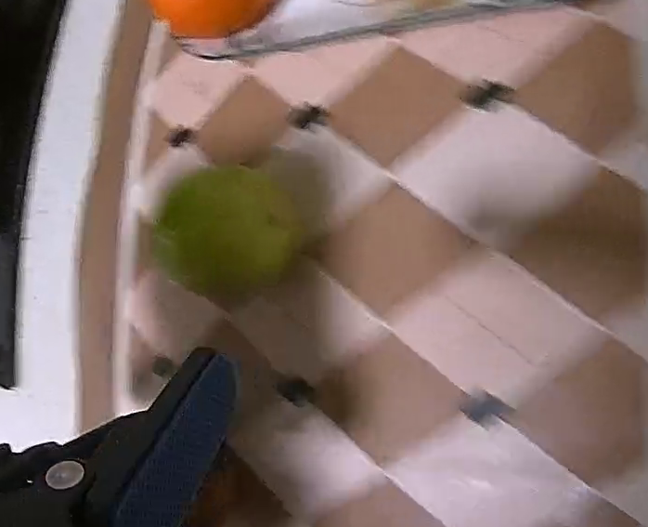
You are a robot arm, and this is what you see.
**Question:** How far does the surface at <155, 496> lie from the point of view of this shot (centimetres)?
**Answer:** 8.4

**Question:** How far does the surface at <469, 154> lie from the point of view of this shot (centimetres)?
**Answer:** 21.4

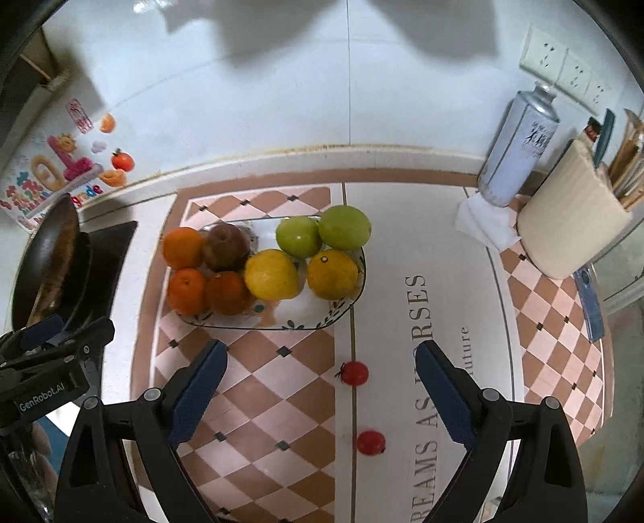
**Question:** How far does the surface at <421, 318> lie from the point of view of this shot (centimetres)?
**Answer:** 29.7

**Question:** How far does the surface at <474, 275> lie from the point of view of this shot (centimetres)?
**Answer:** 31.4

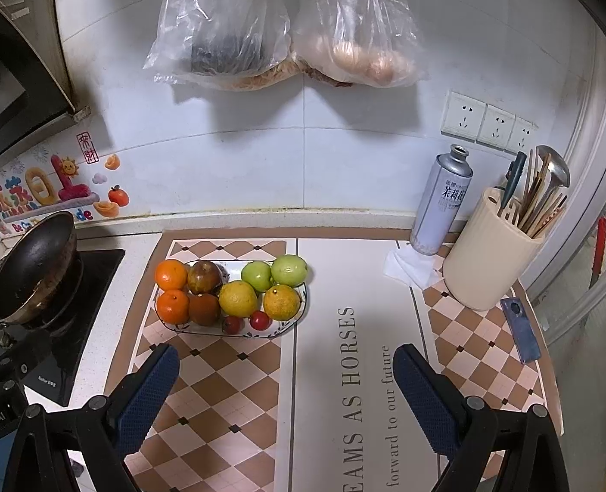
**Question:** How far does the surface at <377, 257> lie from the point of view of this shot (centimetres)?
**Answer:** 55.0

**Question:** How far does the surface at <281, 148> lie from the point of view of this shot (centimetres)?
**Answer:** 47.8

